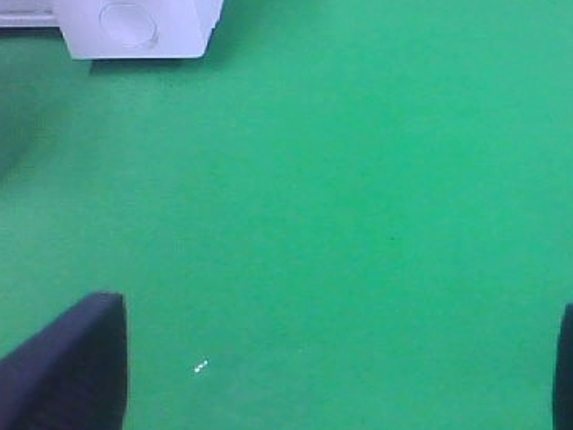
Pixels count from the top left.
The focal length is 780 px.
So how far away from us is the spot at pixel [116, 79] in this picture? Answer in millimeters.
548
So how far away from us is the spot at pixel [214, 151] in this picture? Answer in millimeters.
493
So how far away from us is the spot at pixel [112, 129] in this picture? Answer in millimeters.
516
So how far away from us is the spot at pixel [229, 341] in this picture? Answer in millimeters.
407
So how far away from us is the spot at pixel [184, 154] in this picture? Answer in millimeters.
494
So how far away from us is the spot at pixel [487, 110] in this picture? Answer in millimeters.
488
